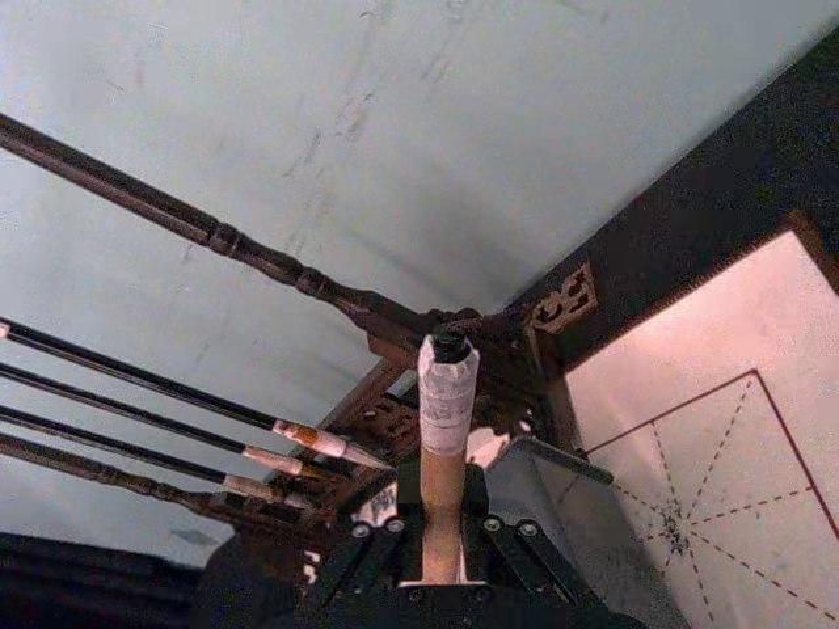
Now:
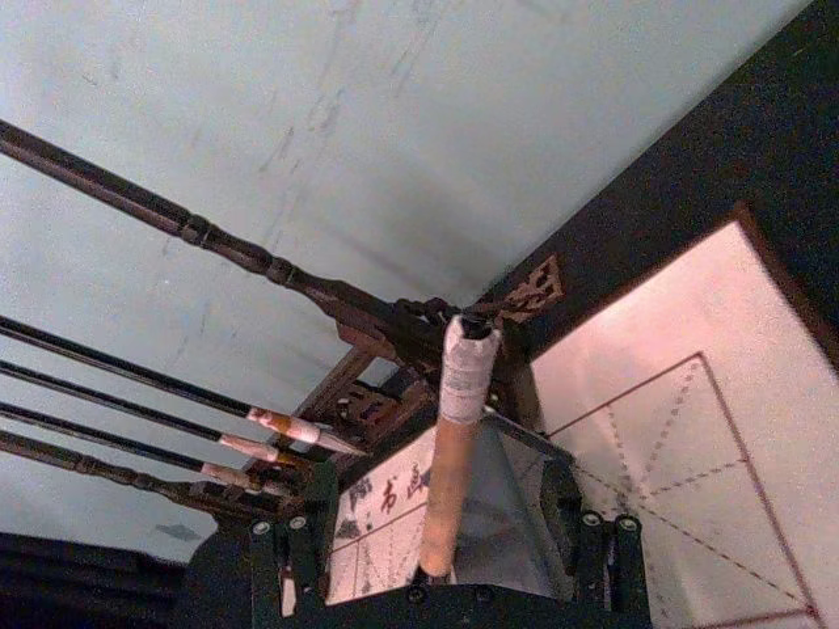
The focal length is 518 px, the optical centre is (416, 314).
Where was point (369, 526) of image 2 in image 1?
hidden
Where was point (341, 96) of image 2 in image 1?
[370, 99]
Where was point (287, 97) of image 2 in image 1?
[315, 101]
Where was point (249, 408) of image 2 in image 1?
[274, 420]
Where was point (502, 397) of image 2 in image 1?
[536, 412]
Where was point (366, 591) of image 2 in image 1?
hidden
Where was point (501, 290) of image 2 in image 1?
[531, 298]
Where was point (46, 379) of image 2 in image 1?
[63, 388]
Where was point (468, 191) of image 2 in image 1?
[499, 197]
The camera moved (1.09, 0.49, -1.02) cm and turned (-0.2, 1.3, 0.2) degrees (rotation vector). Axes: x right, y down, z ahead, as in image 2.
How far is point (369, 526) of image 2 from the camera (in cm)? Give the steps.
Same point in image 1: hidden, so can't triangulate
Estimated depth ≈ 40.8 cm
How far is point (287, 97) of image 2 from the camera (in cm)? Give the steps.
Same point in image 1: (315, 101)
Lens distortion: small
With the camera's turn undone = (315, 101) rotated by (0.2, -1.3, -0.2) degrees = (302, 98)
Disparity in x = 302 - 287 = 15 px
Pixels from centre = 302 - 416 = -114 px
Depth = (focal length * move right - pixels from centre * move ahead) / disparity = (518 * 1.09 - (-114) * (-1.02)) / 15 = (564.62 - 116.28) / 15 = 448.34 / 15 = 29.9 cm
